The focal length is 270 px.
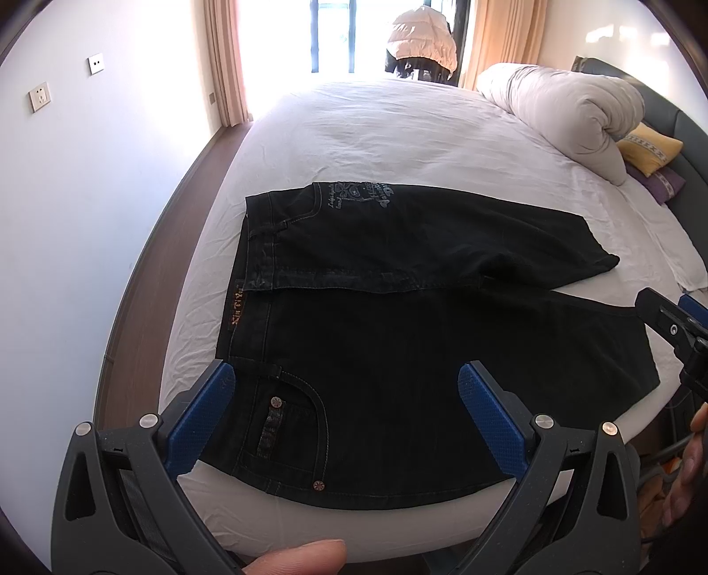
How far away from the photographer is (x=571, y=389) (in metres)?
0.23
